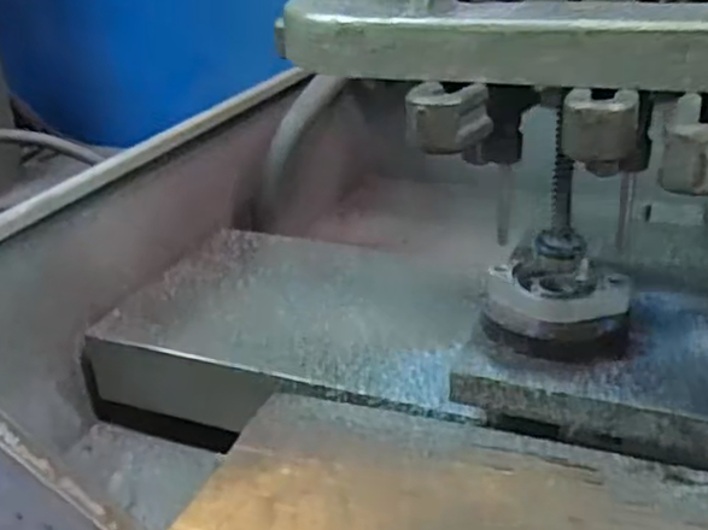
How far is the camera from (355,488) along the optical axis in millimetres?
503

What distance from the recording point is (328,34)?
0.397m

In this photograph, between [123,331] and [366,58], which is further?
[123,331]

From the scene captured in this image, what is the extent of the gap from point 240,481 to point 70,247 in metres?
0.333

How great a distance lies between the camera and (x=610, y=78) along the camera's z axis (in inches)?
13.84

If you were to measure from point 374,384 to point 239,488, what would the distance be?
0.504 feet

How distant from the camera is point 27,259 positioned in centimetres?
68.6

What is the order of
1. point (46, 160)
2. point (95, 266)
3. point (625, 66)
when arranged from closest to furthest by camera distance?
point (625, 66) < point (95, 266) < point (46, 160)

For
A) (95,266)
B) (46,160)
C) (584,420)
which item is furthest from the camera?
(46,160)

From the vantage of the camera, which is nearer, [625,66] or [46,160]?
[625,66]

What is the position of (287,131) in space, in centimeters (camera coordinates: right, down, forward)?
(-8.4, -16.9, 97.4)

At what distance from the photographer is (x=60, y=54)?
176.6 centimetres

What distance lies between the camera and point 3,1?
1.689m

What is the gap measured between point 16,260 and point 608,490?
20.31 inches

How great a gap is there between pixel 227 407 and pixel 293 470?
0.168 meters

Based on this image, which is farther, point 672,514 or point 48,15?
point 48,15

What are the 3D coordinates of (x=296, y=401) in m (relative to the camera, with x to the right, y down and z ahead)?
(-0.045, 0.106, 0.595)

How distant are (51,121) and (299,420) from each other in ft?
4.832

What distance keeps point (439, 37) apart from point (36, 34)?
163.6 centimetres

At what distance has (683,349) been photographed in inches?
21.28

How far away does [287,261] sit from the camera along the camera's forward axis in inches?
33.21

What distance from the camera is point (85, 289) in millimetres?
755

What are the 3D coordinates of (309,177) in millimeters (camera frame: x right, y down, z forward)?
(-66, -130, 1143)
